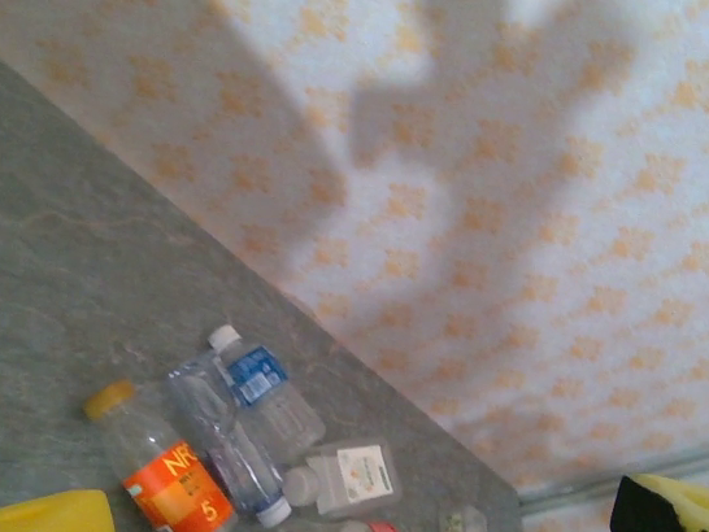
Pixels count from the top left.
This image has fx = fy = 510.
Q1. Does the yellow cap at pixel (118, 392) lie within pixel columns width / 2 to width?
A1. no

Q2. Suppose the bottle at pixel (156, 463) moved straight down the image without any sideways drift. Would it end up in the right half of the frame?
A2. no

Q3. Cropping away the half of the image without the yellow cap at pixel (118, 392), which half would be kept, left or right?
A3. left

